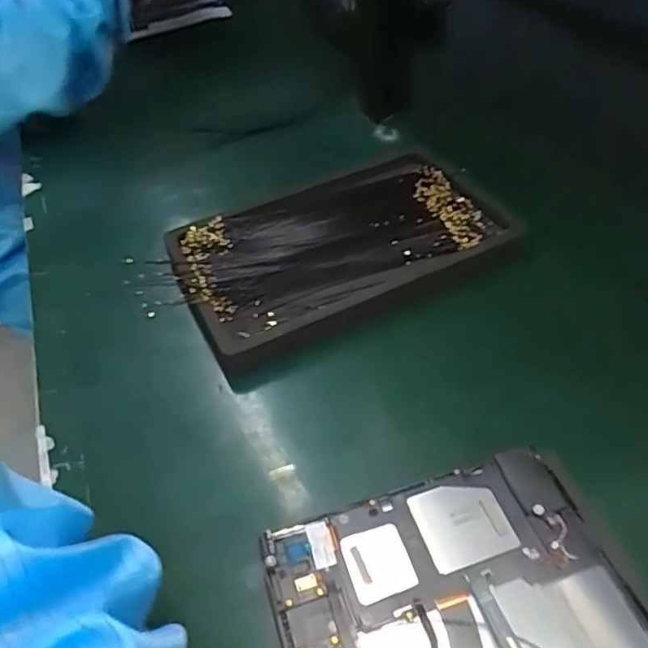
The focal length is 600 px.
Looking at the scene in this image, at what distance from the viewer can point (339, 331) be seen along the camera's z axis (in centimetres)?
40.4

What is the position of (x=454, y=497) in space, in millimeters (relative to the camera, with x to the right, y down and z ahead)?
(66, 88, 303)

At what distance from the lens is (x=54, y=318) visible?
1.494 ft

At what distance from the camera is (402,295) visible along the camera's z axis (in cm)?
42.0

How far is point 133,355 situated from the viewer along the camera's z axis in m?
0.420

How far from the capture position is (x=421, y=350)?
39.7cm

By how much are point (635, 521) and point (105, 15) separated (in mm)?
657

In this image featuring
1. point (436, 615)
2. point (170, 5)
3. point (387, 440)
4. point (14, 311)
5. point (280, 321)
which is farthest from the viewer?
point (170, 5)

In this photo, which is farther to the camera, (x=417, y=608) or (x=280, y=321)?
(x=280, y=321)

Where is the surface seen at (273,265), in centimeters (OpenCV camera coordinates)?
(-3.8, -4.4, 45.3)

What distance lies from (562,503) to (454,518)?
53 mm

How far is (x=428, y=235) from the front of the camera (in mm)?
460

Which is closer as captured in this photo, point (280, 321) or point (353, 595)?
point (353, 595)

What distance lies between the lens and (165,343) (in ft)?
1.375

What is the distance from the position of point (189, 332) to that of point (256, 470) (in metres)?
0.118

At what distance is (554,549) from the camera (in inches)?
10.84

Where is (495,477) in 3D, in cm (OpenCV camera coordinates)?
(8.8, 7.8, 30.7)

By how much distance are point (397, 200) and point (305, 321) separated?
5.77 inches

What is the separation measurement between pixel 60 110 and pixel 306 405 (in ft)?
1.710

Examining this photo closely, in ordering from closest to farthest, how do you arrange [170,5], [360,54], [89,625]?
[89,625] < [360,54] < [170,5]

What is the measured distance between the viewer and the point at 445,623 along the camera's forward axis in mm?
263

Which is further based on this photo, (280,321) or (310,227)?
(310,227)

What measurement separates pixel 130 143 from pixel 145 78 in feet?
0.319
